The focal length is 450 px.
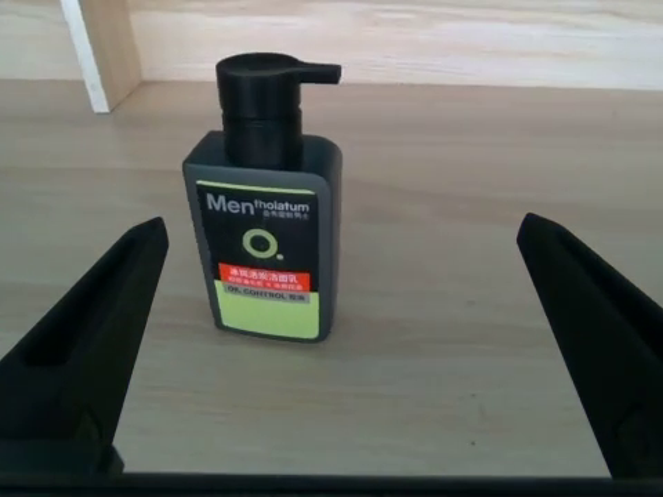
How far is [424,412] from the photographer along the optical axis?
21.4 cm

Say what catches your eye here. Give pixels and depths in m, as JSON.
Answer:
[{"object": "dark pump bottle", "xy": [267, 227], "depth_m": 0.203}]

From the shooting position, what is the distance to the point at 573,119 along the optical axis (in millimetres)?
470

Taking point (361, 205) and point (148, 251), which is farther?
point (361, 205)

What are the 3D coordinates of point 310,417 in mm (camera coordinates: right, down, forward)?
(-10, 79, 210)

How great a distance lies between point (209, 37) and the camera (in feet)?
1.711

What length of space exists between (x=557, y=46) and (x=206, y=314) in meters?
0.491

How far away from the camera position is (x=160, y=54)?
0.535 metres

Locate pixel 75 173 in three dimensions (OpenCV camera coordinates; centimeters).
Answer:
(-21.9, -6.4, 37.7)

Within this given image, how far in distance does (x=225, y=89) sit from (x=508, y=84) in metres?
0.463

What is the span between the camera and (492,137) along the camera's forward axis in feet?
1.425

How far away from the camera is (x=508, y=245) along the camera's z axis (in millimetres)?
309

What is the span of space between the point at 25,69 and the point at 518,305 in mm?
620

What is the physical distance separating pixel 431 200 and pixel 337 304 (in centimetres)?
13.2

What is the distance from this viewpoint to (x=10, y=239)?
1.008ft

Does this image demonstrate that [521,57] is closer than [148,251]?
No

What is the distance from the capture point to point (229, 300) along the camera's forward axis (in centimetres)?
23.3
